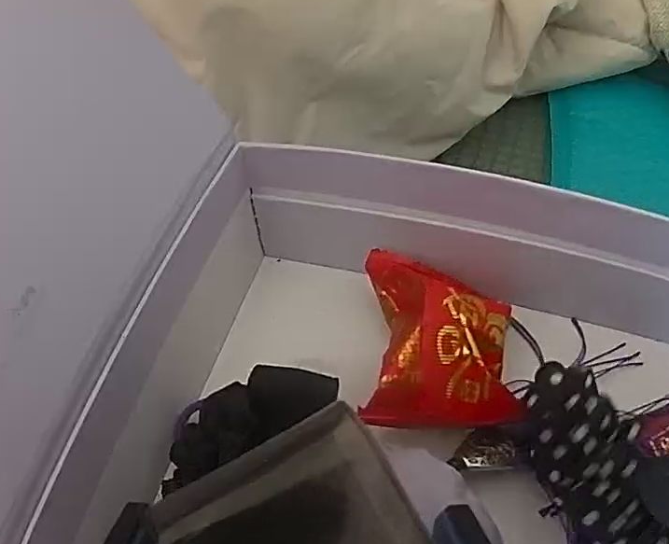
Where along the depth axis is point column 404, row 373, counting from the camera? A rough figure will do.
The distance from the camera to point column 404, row 373 is 185 millimetres.
How far from point column 404, row 373 is point column 222, row 536? A rough figure will do.
Measured in 3D, the distance from point column 222, row 536 to point column 404, row 373 is 96 millimetres.
What's the range from the camera to point column 516, row 345? A rough figure will do.
Point column 516, row 345 has a depth from the camera of 224 millimetres.
depth from camera for point column 539, row 490
A rough figure will do.
The scene depth at point column 539, row 490 is 184 millimetres.
